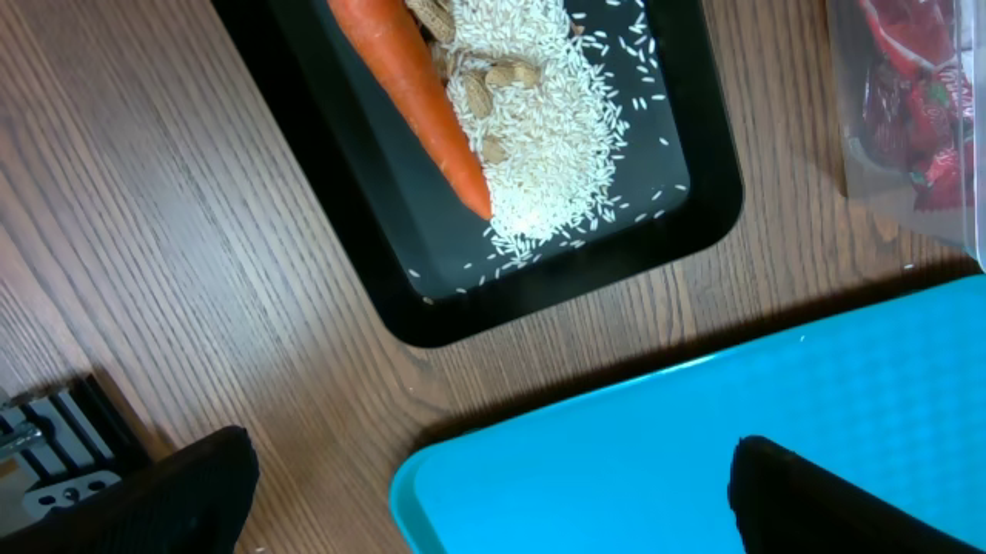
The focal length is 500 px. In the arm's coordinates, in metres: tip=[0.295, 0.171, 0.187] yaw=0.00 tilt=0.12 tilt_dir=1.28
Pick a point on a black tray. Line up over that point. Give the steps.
Black tray: at (372, 171)
Where the gripper would land: (482, 221)
Error right in the image ≈ -0.059 m
Error up in the image ≈ 0.027 m
Image right, in the arm's axes = (cos(yaw), sin(yaw)) = (cos(0.00), sin(0.00)) = (1.000, 0.000)
Image up, in the arm's axes = (-sin(yaw), cos(yaw)) = (0.000, 1.000)
Move = error right * image right + error up * image up = -0.059 * (1.000, 0.000) + 0.027 * (0.000, 1.000) = (-0.059, 0.027) m
Target = tip + move = (0.295, 0.171) + (-0.059, 0.027) = (0.236, 0.198) m
Distance to move = sqrt((-0.059)^2 + 0.027^2) = 0.065 m
Already lined up (within 0.02 m)? 0.065 >= 0.02, so no
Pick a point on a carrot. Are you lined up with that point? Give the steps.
Carrot: at (378, 25)
Where the gripper would land: (482, 221)
Error right in the image ≈ -0.046 m
Error up in the image ≈ 0.094 m
Image right, in the arm's axes = (cos(yaw), sin(yaw)) = (cos(0.00), sin(0.00)) = (1.000, 0.000)
Image up, in the arm's axes = (-sin(yaw), cos(yaw)) = (0.000, 1.000)
Move = error right * image right + error up * image up = -0.046 * (1.000, 0.000) + 0.094 * (0.000, 1.000) = (-0.046, 0.094) m
Target = tip + move = (0.295, 0.171) + (-0.046, 0.094) = (0.249, 0.265) m
Distance to move = sqrt((-0.046)^2 + 0.094^2) = 0.105 m
Lined up (within 0.02 m)? 0.105 >= 0.02, so no
